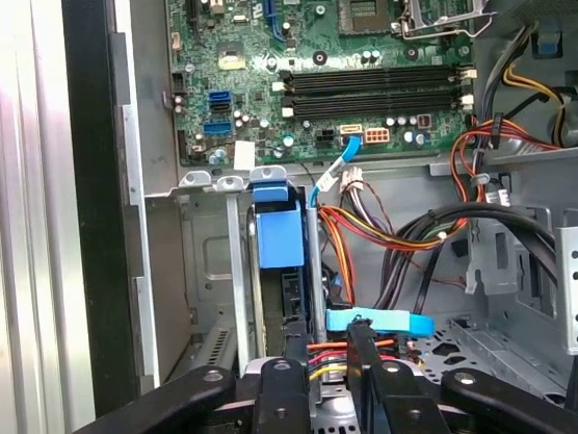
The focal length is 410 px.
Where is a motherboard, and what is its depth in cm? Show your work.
Position in the image: (309, 43)
Edge pixels: (171, 50), (470, 50)
Size in the image = 470 − 171 = 299 px
Real size ≈ 24.5 cm
Distance from the camera = focal length × real size / size in the image = 410 × 24.5 / 299 = 33.6 cm
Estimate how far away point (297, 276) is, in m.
0.20
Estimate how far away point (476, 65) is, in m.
0.35
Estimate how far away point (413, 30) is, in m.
0.33
